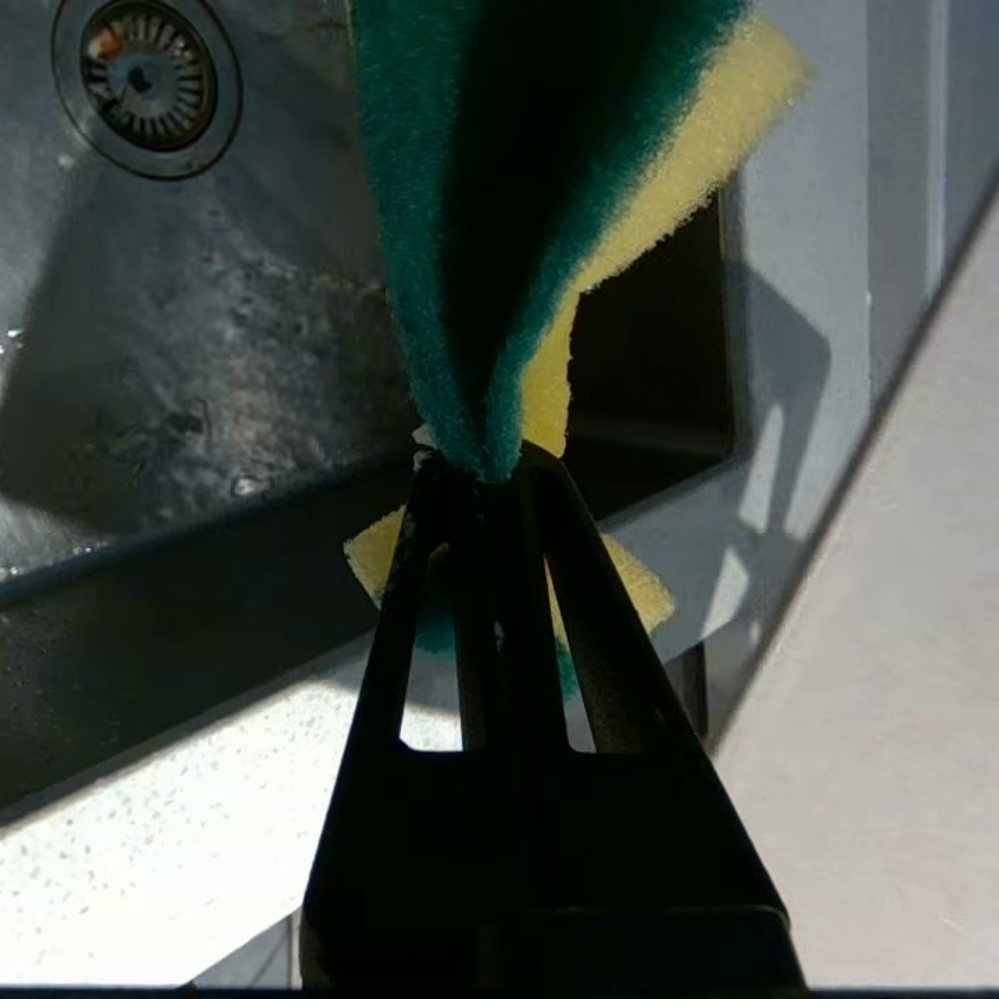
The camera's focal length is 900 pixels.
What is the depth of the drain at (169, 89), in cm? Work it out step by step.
Actual span ≈ 11.0 cm
Edge pixels: (58, 89), (239, 89)
Apparent span = 239 − 58 = 181 px
Distance = focal length × actual span ÷ apparent span = 900 × 11.0 ÷ 181 = 54.7 cm
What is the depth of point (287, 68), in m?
0.580
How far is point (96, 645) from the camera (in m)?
0.430
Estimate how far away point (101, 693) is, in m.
0.386
